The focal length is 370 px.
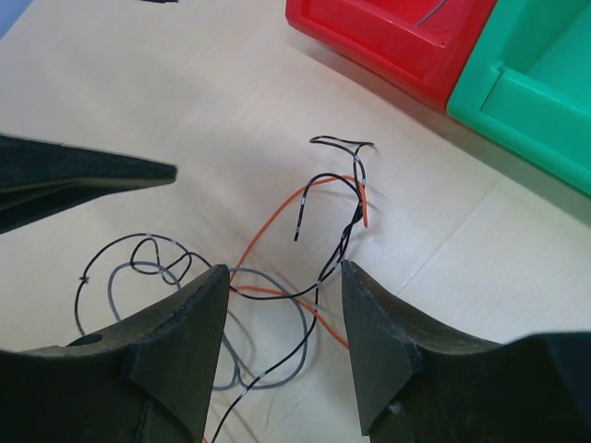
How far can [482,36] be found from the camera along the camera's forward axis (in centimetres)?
15.1

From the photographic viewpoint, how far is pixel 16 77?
15.01 inches

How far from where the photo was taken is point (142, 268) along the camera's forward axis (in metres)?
0.255

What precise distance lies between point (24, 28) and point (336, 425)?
0.505 m

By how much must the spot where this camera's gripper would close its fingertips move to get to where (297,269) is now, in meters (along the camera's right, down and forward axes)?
(0.006, 0.008, 0.064)

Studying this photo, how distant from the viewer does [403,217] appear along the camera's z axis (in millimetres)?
200

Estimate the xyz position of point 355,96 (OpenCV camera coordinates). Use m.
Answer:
(0.037, -0.081, 0.230)

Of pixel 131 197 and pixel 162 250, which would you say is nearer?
pixel 162 250

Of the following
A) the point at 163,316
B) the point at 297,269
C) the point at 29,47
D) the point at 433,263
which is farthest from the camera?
the point at 29,47

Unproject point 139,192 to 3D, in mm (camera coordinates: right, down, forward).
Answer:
(-119, -24, 274)

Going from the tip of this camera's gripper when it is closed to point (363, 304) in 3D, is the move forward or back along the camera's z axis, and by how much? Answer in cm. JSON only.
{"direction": "back", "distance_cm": 4.4}

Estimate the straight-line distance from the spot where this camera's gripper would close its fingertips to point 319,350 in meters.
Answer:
0.071

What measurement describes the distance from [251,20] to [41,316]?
28.0cm

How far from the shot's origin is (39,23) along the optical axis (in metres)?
0.394

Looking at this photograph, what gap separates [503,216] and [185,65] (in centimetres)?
25.7

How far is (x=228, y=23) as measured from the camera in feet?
0.947

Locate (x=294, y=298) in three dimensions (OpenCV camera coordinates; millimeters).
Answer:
(-2, 43, 210)

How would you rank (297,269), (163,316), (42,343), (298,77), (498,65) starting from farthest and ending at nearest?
(42,343) → (298,77) → (297,269) → (498,65) → (163,316)

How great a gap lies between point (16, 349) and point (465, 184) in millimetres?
339

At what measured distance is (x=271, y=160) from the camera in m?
0.240

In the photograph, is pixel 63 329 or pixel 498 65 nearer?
pixel 498 65

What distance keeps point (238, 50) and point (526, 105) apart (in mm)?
206

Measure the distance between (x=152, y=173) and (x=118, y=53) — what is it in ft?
0.860

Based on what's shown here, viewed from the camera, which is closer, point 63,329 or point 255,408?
point 255,408

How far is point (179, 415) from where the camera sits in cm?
8.9

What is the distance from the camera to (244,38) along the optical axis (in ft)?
0.912

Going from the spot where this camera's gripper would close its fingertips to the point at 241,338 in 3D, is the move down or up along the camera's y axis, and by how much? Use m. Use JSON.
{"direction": "down", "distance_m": 0.048}
